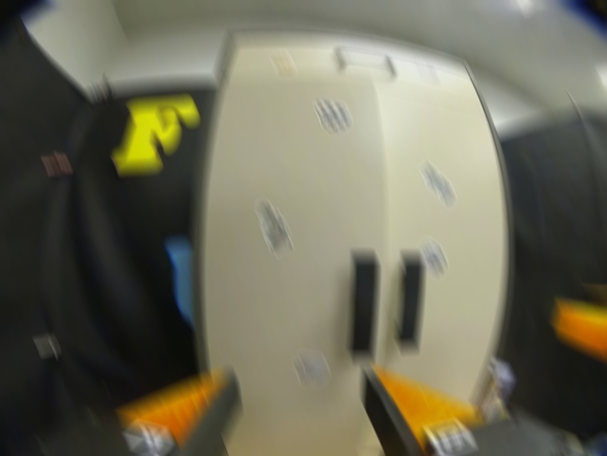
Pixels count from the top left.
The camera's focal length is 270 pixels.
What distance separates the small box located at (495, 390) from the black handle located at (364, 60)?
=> 34.9 inches
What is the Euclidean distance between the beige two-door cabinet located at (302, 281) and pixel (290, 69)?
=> 16.2 inches
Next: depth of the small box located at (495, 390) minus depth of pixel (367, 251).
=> 3.6 inches
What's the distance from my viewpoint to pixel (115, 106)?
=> 30.9 inches
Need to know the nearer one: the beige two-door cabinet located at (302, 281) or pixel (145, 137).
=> the beige two-door cabinet located at (302, 281)
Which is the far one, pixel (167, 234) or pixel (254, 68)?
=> pixel (167, 234)
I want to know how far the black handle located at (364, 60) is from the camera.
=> 16.4 inches
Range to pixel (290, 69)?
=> 16.0 inches
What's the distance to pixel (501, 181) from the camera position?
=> 14.9 inches
